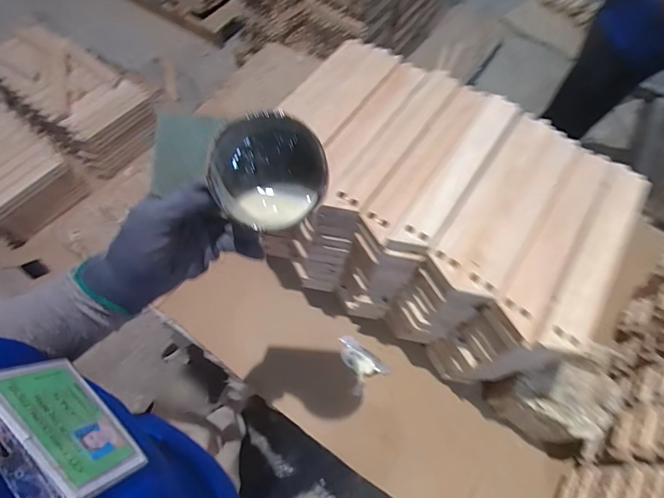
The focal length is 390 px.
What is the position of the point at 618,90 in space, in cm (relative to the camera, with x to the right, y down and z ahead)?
(80.9, -44.8, 110.4)

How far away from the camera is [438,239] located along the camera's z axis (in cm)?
46.0

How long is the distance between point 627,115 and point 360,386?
240.8 cm

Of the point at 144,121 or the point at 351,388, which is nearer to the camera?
the point at 351,388

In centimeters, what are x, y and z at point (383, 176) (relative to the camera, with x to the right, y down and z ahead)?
(6.5, -9.2, 49.5)

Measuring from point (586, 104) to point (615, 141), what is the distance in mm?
1059

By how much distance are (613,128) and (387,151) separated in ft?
6.438

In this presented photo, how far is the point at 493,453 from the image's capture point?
24.17 inches

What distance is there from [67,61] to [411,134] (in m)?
1.999

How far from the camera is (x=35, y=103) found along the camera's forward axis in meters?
1.630

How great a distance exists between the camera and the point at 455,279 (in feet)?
1.441

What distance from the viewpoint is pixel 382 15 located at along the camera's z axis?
1667mm

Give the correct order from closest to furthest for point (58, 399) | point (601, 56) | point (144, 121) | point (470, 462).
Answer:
point (58, 399)
point (470, 462)
point (601, 56)
point (144, 121)

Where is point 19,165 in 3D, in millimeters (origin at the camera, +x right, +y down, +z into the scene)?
(-1120, -299, 1404)

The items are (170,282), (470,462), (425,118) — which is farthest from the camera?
(470,462)

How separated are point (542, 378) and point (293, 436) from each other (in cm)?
92.8

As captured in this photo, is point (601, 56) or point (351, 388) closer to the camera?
point (351, 388)

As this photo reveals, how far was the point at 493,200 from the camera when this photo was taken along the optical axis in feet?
1.601

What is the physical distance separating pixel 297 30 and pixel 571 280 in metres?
1.949

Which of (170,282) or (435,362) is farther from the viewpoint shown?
(435,362)

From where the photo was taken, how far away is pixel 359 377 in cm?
64.0

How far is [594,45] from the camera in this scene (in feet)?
3.642

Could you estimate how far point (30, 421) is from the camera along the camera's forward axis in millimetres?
234
